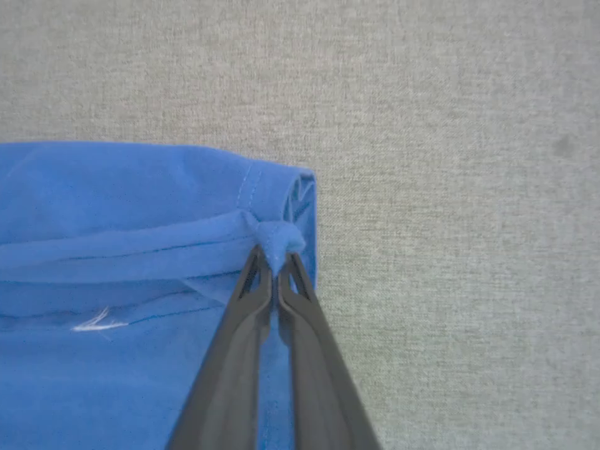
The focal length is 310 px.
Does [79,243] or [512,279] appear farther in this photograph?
[512,279]

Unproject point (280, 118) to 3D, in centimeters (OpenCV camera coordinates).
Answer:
(-0.9, -4.7, 13.7)

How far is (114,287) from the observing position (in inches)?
4.71

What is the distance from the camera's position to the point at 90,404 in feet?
0.394

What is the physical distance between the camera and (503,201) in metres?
0.138

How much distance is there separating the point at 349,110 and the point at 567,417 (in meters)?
0.159

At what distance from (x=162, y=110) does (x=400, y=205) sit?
0.115 metres

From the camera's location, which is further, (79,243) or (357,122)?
(357,122)

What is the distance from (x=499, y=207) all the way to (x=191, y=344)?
0.139 meters

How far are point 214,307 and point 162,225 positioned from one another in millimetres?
40

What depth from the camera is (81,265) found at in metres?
0.115

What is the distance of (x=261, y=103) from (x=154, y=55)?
0.059 metres

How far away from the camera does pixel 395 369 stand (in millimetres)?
135

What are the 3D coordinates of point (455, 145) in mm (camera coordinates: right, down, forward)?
(66, -34, 138)

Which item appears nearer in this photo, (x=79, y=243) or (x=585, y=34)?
(x=79, y=243)

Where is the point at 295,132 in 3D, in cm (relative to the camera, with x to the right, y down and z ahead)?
(-0.2, -4.1, 13.6)

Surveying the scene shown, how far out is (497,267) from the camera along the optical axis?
13.7cm

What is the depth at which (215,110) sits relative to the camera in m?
0.137

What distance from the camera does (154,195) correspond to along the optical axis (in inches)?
4.80

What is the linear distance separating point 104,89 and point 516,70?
0.619 feet

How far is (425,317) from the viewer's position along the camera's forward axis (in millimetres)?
135
